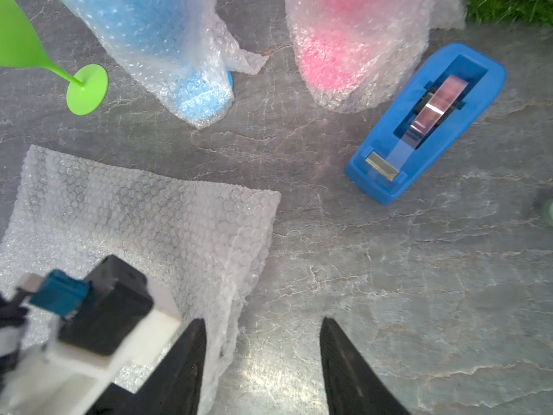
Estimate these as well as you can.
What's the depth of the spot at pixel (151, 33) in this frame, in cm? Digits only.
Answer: 16.4
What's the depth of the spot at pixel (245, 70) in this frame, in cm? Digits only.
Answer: 25.2
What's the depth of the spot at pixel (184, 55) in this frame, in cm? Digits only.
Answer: 20.4
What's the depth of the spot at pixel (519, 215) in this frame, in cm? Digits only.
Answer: 20.4
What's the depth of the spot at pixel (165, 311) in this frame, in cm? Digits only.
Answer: 12.2
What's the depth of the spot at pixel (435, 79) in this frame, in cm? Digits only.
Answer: 18.4
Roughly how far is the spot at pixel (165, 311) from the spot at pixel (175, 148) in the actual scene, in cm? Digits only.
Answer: 20.5
